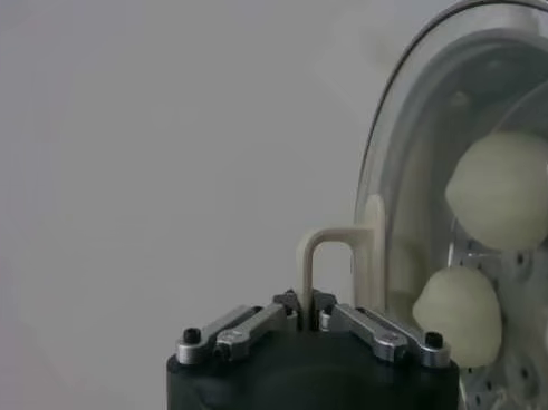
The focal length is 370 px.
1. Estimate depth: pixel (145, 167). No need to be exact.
0.53 meters.
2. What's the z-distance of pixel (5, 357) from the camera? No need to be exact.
0.50 meters.
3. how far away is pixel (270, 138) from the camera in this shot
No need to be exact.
0.53 meters.
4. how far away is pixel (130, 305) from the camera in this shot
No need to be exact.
0.51 meters.
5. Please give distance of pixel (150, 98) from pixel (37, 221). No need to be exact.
0.23 meters.
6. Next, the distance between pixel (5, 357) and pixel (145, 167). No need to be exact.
0.31 meters.
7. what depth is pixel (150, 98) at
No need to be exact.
0.54 meters.
